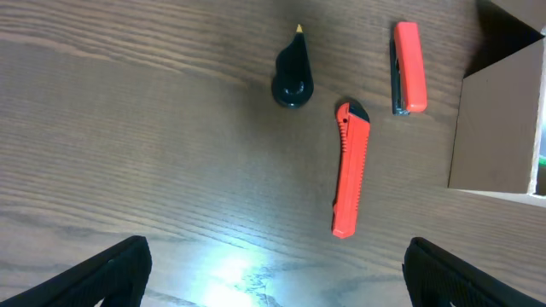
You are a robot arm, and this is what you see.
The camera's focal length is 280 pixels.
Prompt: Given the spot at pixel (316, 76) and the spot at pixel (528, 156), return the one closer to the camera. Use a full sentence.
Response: Between the spot at pixel (316, 76) and the spot at pixel (528, 156), the lens is nearest to the spot at pixel (528, 156).

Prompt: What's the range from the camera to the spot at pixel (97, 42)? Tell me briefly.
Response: The spot at pixel (97, 42) sits 12.6 inches from the camera.

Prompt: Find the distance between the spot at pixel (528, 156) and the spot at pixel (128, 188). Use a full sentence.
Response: The direct distance between the spot at pixel (528, 156) and the spot at pixel (128, 188) works out to 15.1 inches.

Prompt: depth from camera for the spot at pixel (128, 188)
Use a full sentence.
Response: The estimated depth of the spot at pixel (128, 188) from the camera is 12.1 inches.

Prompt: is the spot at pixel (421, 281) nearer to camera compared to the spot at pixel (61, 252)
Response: yes

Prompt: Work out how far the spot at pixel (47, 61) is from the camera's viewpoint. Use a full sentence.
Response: The spot at pixel (47, 61) lies at roughly 12.4 inches from the camera.

